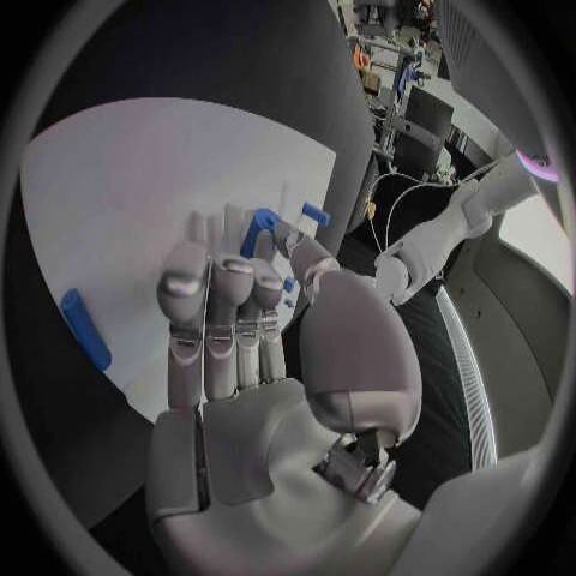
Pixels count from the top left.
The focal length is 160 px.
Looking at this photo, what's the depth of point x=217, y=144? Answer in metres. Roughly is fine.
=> 0.10 metres.
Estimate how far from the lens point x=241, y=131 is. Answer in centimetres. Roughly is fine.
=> 11 centimetres.
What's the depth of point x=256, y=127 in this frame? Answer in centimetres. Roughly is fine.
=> 11 centimetres.
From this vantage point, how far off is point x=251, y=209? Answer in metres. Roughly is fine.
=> 0.16 metres.
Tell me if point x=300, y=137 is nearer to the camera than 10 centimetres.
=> Nope.
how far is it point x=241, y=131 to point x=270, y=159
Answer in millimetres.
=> 45 millimetres.
